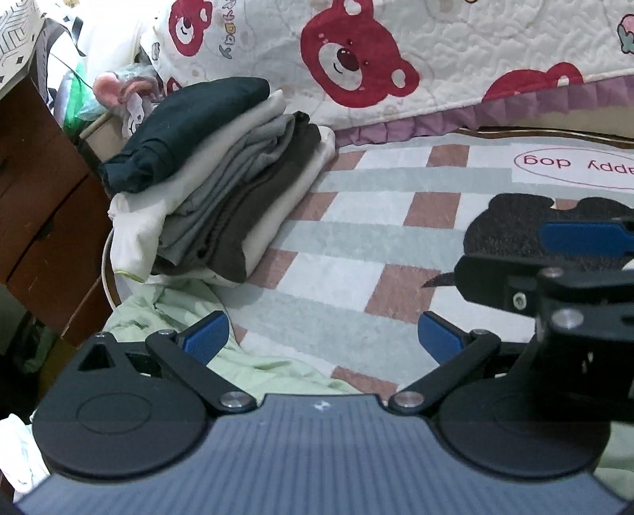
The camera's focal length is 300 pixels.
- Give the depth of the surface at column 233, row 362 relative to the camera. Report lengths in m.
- ~0.330m
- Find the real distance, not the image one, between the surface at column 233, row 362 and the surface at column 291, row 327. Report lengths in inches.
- ~3.3in
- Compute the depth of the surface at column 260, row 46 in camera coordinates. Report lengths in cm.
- ~54.1cm
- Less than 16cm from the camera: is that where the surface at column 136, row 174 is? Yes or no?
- No
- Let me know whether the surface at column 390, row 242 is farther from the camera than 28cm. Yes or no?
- Yes
